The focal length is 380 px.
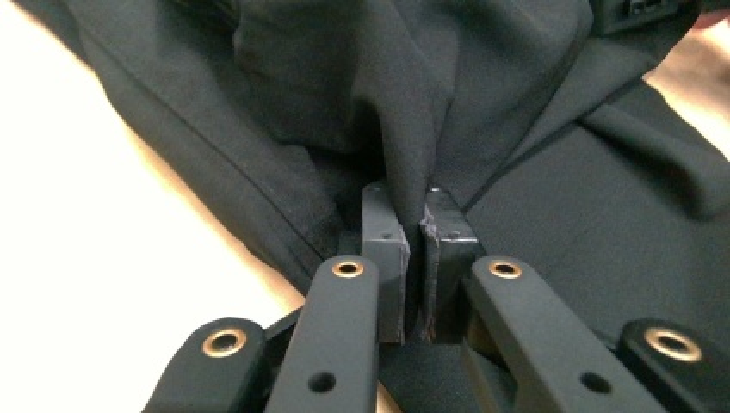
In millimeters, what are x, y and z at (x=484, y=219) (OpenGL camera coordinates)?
(47, -5, -149)

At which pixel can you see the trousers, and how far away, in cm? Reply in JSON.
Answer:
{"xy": [558, 224], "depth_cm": 16.0}

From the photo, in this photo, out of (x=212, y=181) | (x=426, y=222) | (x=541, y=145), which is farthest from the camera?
(x=541, y=145)

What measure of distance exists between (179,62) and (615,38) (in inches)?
8.44

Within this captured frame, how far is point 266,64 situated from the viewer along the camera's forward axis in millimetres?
101

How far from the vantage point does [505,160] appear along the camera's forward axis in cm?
15.9

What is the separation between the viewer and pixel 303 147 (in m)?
0.126

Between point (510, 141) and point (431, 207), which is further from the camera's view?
point (510, 141)

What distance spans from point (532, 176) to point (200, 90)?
5.54 inches

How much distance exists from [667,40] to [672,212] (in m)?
0.095

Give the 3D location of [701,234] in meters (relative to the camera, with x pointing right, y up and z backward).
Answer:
(0.155, -0.013, -0.171)

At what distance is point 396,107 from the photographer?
0.087 metres

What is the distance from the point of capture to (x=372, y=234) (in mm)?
80

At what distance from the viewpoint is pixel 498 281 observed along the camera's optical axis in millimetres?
67

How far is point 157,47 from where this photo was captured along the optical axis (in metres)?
0.140

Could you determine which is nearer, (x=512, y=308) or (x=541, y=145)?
(x=512, y=308)

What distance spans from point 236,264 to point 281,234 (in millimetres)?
39

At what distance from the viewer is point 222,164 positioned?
119 millimetres

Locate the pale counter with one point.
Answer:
(111, 250)
